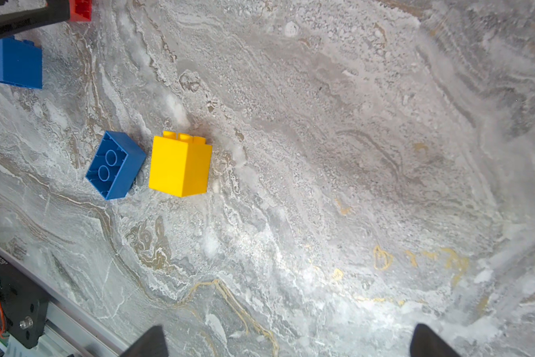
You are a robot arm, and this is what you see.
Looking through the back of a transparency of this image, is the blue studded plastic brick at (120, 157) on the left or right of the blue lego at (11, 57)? Left
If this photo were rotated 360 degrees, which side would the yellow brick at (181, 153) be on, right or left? Left
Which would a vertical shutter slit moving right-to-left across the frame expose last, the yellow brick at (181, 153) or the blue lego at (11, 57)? The blue lego
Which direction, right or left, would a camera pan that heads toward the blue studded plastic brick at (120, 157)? Left
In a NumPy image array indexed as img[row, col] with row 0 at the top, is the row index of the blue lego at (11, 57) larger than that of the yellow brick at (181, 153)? No
